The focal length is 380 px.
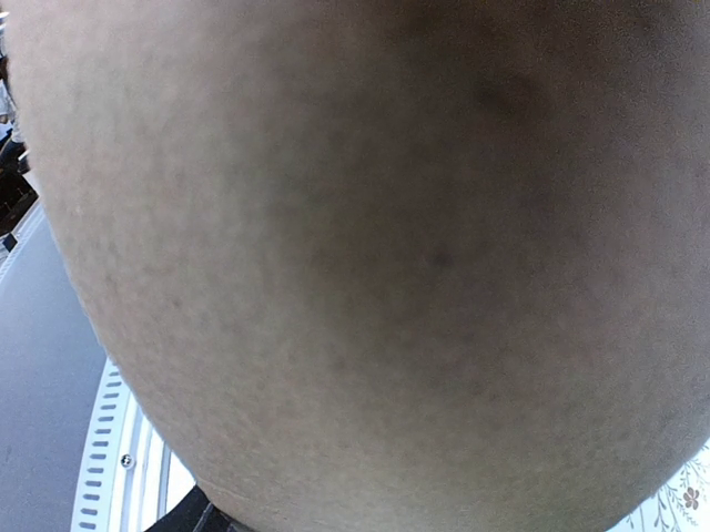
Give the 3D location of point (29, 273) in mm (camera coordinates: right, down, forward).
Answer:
(-492, 14, 421)

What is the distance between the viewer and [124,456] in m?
0.21

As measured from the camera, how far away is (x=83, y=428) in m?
0.24

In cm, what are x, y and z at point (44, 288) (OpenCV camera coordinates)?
(-41.3, 3.3, 38.3)

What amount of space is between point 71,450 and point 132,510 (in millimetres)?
90

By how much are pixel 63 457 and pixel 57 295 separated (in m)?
0.23

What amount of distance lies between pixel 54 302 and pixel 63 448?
215 millimetres

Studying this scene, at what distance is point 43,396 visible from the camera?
0.26 m

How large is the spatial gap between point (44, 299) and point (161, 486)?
13.01 inches

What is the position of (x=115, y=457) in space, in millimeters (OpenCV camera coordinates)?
(-177, 142, 214)

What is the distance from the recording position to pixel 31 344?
31.3 centimetres

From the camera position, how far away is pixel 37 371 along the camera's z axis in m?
0.28

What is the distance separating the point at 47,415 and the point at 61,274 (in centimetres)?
22.7

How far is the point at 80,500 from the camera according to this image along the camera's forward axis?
0.19 meters

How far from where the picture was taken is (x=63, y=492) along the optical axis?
0.629 feet

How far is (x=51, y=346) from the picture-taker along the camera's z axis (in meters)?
0.31

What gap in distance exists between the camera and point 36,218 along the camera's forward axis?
562mm
